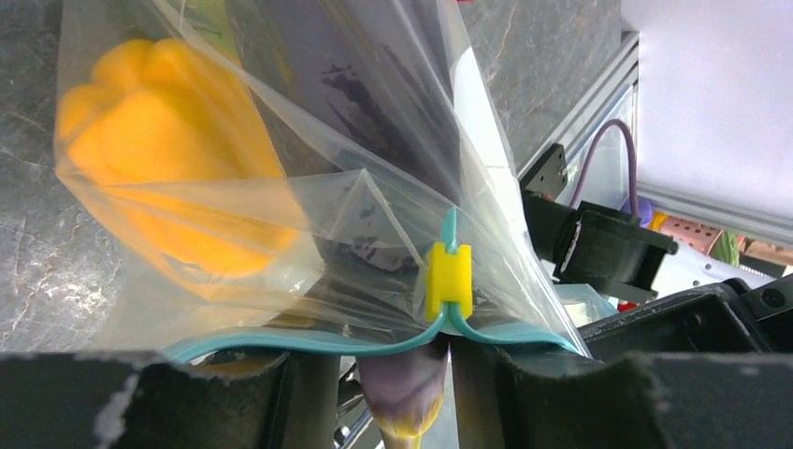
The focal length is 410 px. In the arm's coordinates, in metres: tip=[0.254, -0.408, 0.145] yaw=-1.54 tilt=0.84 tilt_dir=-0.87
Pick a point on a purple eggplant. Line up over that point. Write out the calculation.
Purple eggplant: pixel (403, 376)
Going straight down, the gripper lands at: (252, 192)
Error right in the picture ≈ -0.038 m, ignoring height (the point only appears right of the landing spot because of the viewpoint)
Error up in the picture ≈ 0.008 m, ignoring height (the point only appears below the landing spot because of the viewpoint)
Picture right, in the arm's axes = (cos(yaw), sin(yaw)) = (cos(-1.54), sin(-1.54)) = (0.031, -1.000)
Picture up, in the arm's axes = (-sin(yaw), cos(yaw)) = (1.000, 0.031)
Move = error right · picture right + error up · picture up = -0.038 · (0.031, -1.000) + 0.008 · (1.000, 0.031) = (0.007, 0.038) m
New position = tip + move = (0.254, -0.408) + (0.007, 0.038) = (0.261, -0.370) m
Distance to move = √(0.007² + 0.038²) = 0.039 m
Already lined up (within 0.02 m)? 0.039 ≥ 0.02, so no
